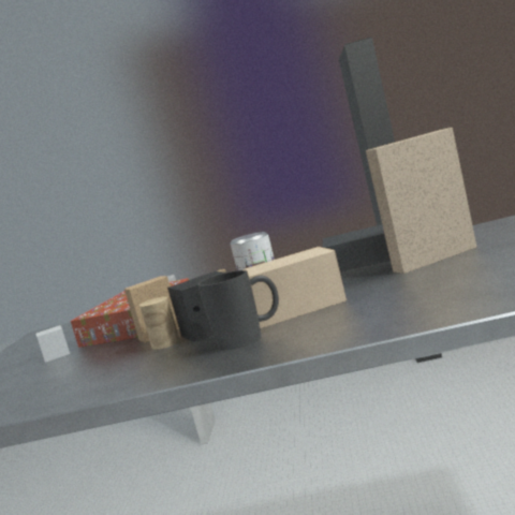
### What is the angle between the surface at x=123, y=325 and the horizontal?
90°

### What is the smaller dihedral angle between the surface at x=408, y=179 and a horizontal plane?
90°

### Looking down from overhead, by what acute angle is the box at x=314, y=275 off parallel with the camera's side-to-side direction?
15°

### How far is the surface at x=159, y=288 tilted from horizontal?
90°

